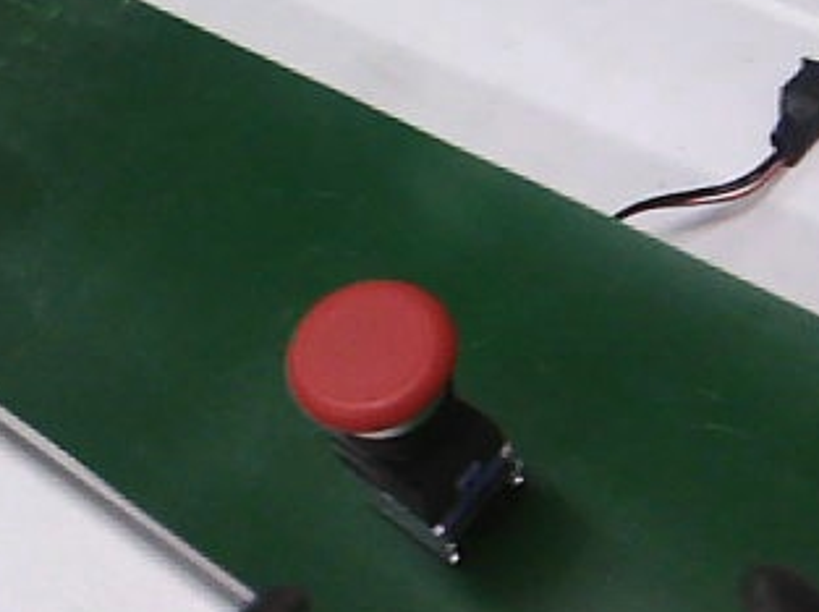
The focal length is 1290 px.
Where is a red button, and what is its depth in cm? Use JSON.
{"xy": [370, 362], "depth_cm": 27.0}
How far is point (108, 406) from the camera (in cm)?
37.1
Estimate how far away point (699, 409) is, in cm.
33.6
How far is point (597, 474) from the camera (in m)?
0.33
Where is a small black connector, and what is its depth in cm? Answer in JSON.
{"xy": [817, 95], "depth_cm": 46.2}
